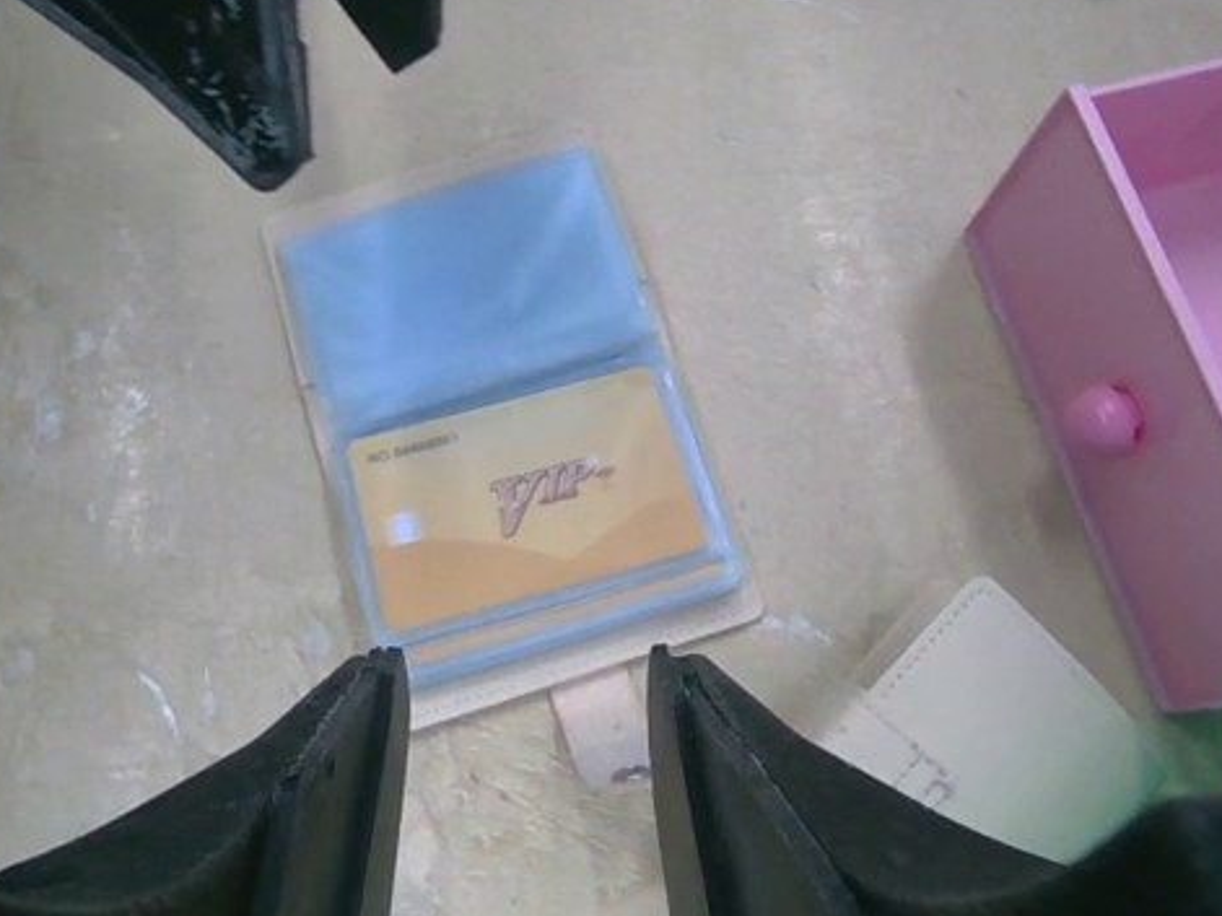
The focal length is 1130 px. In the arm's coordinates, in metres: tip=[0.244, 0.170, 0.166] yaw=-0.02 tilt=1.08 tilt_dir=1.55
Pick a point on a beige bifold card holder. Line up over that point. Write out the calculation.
Beige bifold card holder: pixel (543, 554)
Where the gripper would land: (525, 772)
Error right in the image ≈ 0.005 m
Error up in the image ≈ 0.053 m
Image right, in the arm's axes = (cos(yaw), sin(yaw)) = (cos(-0.02), sin(-0.02)) = (1.000, -0.020)
Image up, in the arm's axes = (-sin(yaw), cos(yaw)) = (0.020, 1.000)
Move = error right × image right + error up × image up = 0.005 × (1.000, -0.020) + 0.053 × (0.020, 1.000) = (0.006, 0.053) m
Target = tip + move = (0.244, 0.170) + (0.006, 0.053) = (0.250, 0.223) m
Distance to move = √(0.006² + 0.053²) = 0.053 m
Lined up before moving (within 0.02 m)? 0.053 ≥ 0.02, so no
